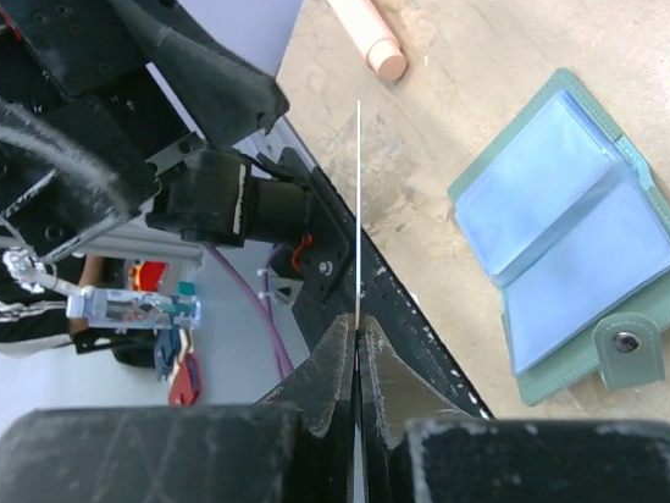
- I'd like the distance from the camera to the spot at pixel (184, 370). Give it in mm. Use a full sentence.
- From where the picture was taken, the spot at pixel (184, 370) is about 751 mm away.
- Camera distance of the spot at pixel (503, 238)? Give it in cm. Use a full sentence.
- From the lens, the spot at pixel (503, 238) is about 26.9 cm away.
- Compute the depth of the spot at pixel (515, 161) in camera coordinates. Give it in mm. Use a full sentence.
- The spot at pixel (515, 161) lies at roughly 268 mm from the camera.
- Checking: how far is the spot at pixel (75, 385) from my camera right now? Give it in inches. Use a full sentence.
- The depth of the spot at pixel (75, 385) is 103.5 in.
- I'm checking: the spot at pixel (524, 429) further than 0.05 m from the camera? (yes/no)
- No
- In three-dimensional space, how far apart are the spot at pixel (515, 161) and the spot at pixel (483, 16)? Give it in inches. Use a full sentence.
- distance from the spot at pixel (515, 161) to the spot at pixel (483, 16) is roughly 4.8 in
